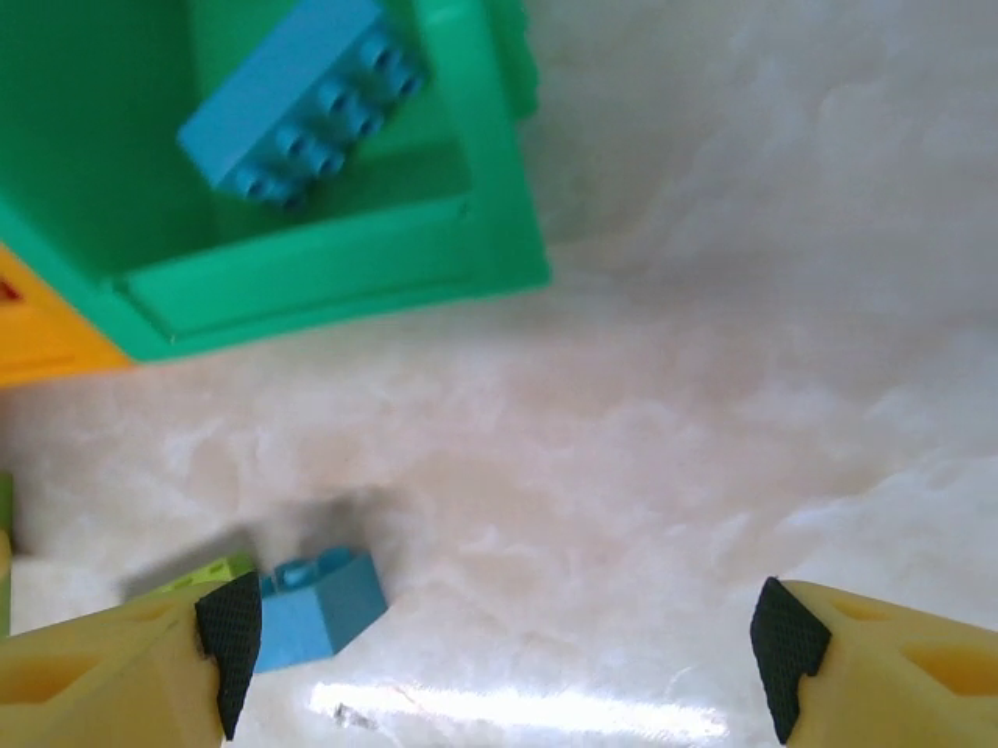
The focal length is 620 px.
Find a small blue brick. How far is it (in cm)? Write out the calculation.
Position in the image: (320, 600)
Edge pixels: (297, 561), (326, 656)
Size in pixels = sqrt((326 - 297)**2 + (656 - 561)**2) = 99 px
Actual size ~ 2.7 cm
Depth = focal length * actual size / size in pixels = 620 * 2.7 / 99 = 16.9 cm
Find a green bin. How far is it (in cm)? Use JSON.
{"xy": [468, 265], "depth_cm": 14.5}
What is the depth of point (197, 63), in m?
0.20
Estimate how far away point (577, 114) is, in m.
0.17
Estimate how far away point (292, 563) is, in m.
0.19
